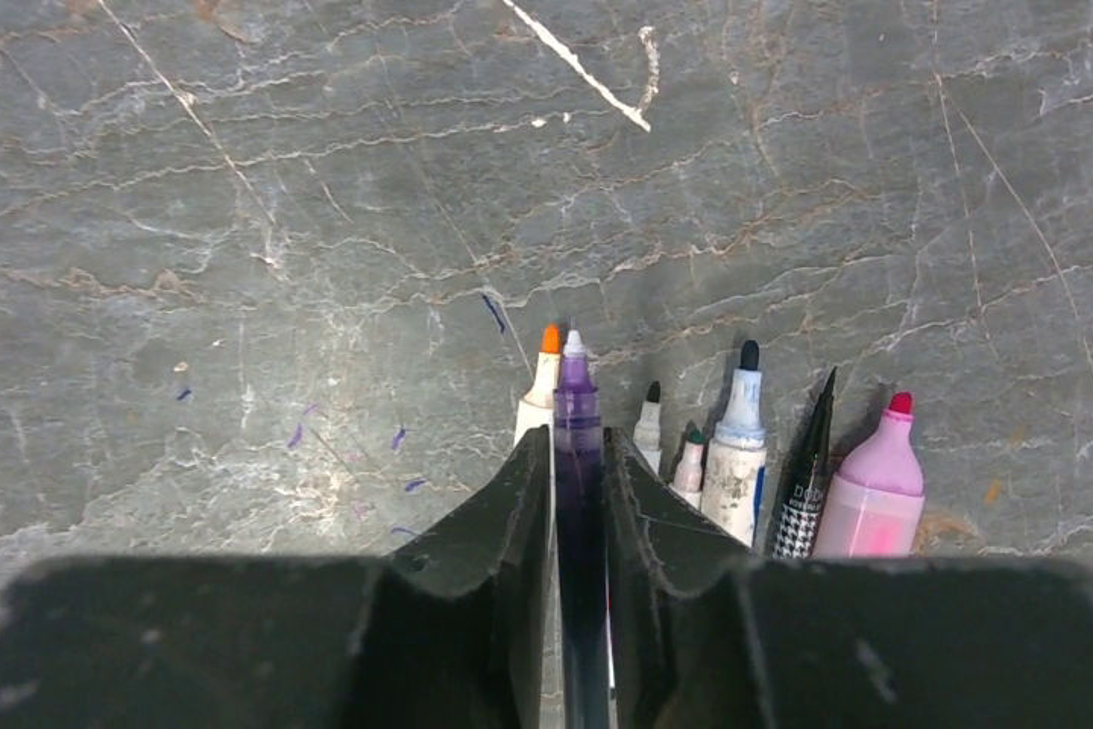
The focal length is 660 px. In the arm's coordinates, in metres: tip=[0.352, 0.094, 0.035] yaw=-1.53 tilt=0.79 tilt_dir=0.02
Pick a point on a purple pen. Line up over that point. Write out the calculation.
Purple pen: at (577, 388)
Spot straight below the gripper: (577, 440)
Offset right in the picture ≈ 0.000 m
Offset up in the picture ≈ 0.013 m
Picture right, in the arm's axes = (cos(yaw), sin(yaw)) = (cos(-1.53), sin(-1.53)) = (0.041, -0.999)
Picture up, in the arm's axes = (-sin(yaw), cos(yaw)) = (0.999, 0.041)
Move = offset right × picture right + offset up × picture up = 0.000 × (0.041, -0.999) + 0.013 × (0.999, 0.041) = (0.013, 0.001) m
New position = tip + move = (0.352, 0.094) + (0.013, 0.001) = (0.365, 0.095) m
Distance to move = √(0.013² + 0.001²) = 0.013 m
Already lined up (within 0.02 m)? 0.013 < 0.02, so yes
